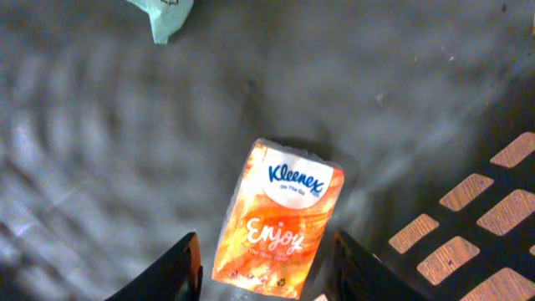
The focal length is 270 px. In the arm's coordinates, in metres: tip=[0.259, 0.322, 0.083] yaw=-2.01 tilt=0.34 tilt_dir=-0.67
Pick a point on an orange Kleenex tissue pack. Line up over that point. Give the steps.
Orange Kleenex tissue pack: at (280, 221)
Where the gripper would land: (260, 211)
Gap right in the picture ~ 0.009 m
Gap up in the picture ~ -0.006 m
Picture right, in the arm's axes = (cos(yaw), sin(yaw)) = (cos(-2.01), sin(-2.01)) = (-0.425, -0.905)
Picture up, in the arm's axes = (-sin(yaw), cos(yaw)) = (0.905, -0.425)
Move = gap right * picture right + gap up * picture up = 0.009 * (-0.425, -0.905) + (-0.006) * (0.905, -0.425) = (-0.009, -0.006) m
Goal = tip + move = (0.259, 0.322) + (-0.009, -0.006) = (0.250, 0.316) m
Length of the move = sqrt((-0.009)**2 + (-0.006)**2) = 0.011 m
Lined up before the move (within 0.02 m)? 0.011 < 0.02, so yes
